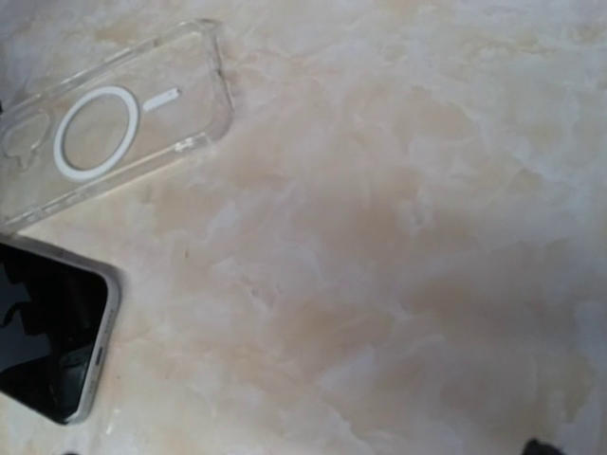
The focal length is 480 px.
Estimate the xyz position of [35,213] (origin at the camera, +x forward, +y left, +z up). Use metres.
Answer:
(0.239, 0.141, 0.007)

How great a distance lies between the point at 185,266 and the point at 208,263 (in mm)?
11

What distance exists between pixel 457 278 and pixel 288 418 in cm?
8.0

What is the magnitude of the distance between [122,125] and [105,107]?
20mm

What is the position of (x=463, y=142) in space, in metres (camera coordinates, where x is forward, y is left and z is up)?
(0.184, -0.065, 0.034)

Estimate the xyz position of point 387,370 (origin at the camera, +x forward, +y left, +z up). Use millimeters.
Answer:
(167, -31, -51)

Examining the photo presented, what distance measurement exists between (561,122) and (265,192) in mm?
124

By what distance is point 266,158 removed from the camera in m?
0.207

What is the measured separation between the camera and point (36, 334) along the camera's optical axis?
20.6cm

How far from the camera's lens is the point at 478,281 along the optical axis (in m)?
0.167

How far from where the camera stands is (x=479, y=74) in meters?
0.191

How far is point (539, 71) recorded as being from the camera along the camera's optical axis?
183mm

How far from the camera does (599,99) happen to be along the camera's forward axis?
17.2cm

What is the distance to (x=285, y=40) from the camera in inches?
8.85

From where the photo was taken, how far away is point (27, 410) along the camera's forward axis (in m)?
0.205

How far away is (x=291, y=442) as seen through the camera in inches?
6.62

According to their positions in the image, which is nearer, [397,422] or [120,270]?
[397,422]

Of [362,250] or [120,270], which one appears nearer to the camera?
[362,250]

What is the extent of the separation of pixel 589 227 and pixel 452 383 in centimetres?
7.5

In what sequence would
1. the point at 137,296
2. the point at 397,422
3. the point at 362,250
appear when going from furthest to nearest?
the point at 137,296
the point at 362,250
the point at 397,422

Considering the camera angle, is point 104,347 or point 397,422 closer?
point 397,422

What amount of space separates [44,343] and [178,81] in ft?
0.469

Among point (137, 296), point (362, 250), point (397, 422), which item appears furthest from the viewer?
point (137, 296)
